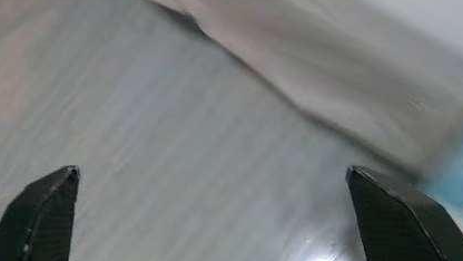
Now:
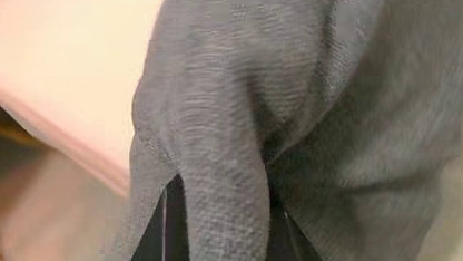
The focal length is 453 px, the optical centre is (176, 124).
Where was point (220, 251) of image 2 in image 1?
moved
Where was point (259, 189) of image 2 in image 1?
moved
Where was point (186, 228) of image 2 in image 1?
moved
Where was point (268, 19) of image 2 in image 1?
out of view
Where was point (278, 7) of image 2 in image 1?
out of view
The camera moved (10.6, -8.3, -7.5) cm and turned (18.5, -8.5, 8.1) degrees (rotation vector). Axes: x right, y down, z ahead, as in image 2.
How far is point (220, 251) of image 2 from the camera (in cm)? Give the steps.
Match in image 1: it moved, so can't triangulate
Depth ≈ 6.9 cm
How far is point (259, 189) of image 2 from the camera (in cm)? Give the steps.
Match in image 1: it moved, so can't triangulate
Depth ≈ 7.3 cm
